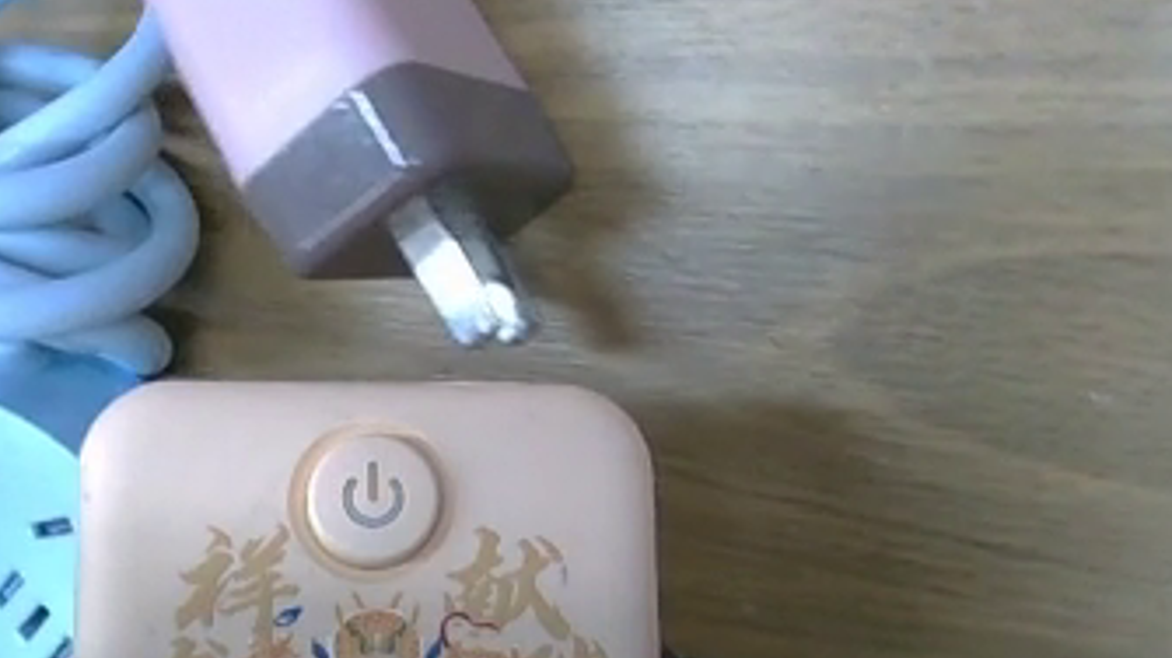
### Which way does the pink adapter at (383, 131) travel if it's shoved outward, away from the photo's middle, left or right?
Left

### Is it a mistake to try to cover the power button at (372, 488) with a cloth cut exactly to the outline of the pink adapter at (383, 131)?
No

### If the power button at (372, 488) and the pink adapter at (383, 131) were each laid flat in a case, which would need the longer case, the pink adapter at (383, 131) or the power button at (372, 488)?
The pink adapter

